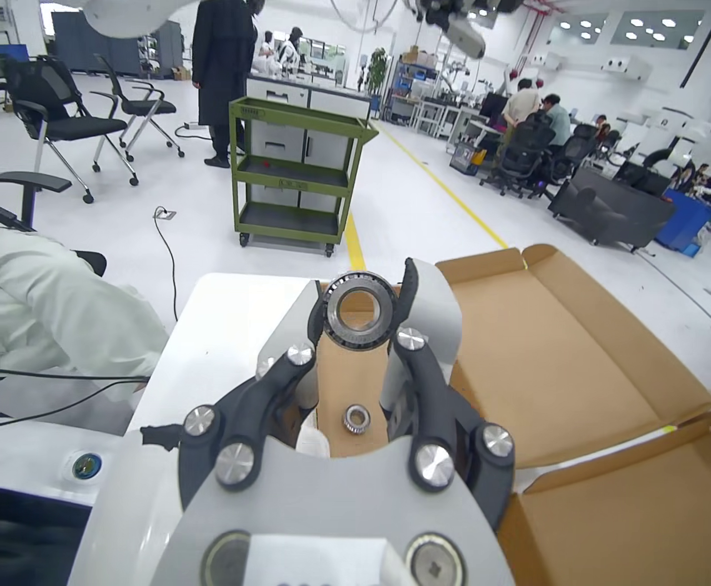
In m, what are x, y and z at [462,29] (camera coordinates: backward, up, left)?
(-0.265, 0.272, -0.127)

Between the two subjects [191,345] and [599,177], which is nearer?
[191,345]

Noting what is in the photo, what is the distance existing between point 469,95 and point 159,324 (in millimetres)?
5696

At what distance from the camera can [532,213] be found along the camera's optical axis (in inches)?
117.55

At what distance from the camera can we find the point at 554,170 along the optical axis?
127.37 inches

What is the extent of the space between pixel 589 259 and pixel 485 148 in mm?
1912

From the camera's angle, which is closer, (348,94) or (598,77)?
(348,94)

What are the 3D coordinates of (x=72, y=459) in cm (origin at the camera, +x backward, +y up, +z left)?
(-43.5, -32.8, 49.9)

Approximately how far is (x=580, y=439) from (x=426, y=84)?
6.023 metres

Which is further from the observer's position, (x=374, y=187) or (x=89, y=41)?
(x=89, y=41)

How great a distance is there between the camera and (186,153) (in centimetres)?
253.3

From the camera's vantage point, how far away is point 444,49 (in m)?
4.791

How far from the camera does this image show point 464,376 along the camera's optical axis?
14.56 inches

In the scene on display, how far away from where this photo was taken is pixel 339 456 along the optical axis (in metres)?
0.326

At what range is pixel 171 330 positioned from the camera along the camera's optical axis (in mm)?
1075

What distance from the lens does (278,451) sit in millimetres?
60

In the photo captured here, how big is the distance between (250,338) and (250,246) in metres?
1.259
